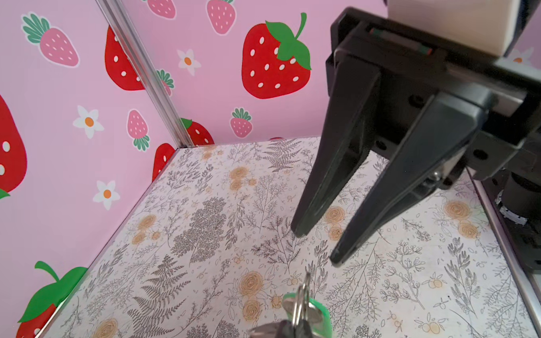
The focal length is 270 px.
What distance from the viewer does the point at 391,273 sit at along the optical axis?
373mm

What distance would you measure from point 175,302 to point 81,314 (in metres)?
0.17

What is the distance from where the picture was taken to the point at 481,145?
0.12 meters

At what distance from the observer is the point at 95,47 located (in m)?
0.64

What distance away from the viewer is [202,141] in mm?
873

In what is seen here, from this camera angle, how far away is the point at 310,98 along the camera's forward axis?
2.245 feet

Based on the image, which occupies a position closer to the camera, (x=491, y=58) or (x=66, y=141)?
(x=491, y=58)

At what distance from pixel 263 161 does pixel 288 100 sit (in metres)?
0.17

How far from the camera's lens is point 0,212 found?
469 mm

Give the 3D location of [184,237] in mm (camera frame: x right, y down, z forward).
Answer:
(-166, 128, 547)

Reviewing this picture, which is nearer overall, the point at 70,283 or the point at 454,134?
the point at 454,134

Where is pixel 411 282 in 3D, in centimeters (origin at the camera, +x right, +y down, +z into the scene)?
(20.1, 15.1, 35.6)

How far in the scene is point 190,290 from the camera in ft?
1.49

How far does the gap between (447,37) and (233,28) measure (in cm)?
59.7

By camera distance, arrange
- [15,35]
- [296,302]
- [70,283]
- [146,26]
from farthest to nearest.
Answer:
[146,26]
[70,283]
[15,35]
[296,302]

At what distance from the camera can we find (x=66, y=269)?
21.59 inches

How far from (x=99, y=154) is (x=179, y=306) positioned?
0.38m

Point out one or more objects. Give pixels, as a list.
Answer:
- ring [319, 312]
